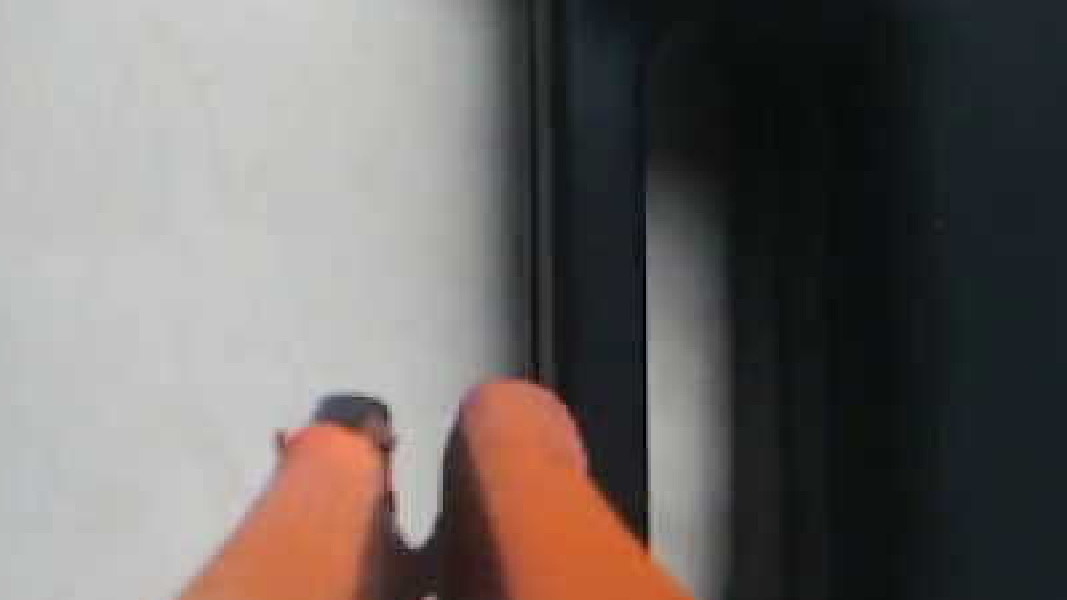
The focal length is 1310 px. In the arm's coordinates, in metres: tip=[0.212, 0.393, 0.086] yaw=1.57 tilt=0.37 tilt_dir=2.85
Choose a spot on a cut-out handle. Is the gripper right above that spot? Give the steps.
Cut-out handle: pixel (585, 233)
Where the gripper would land: (356, 334)
Gap right in the picture ≈ 0.027 m
Gap up in the picture ≈ 0.019 m
Picture right, in the arm's axes = (cos(yaw), sin(yaw)) = (cos(1.57), sin(1.57)) = (0.001, 1.000)
Picture up, in the arm's axes = (-sin(yaw), cos(yaw)) = (-1.000, 0.001)
Move = gap right × picture right + gap up × picture up = 0.027 × (0.001, 1.000) + 0.019 × (-1.000, 0.001) = (-0.019, 0.027) m
New position = tip + move = (0.212, 0.393) + (-0.019, 0.027) = (0.193, 0.420) m
Distance to move = √((-0.019)² + 0.027²) = 0.033 m
Lined up (within 0.02 m)? 0.033 ≥ 0.02, so no
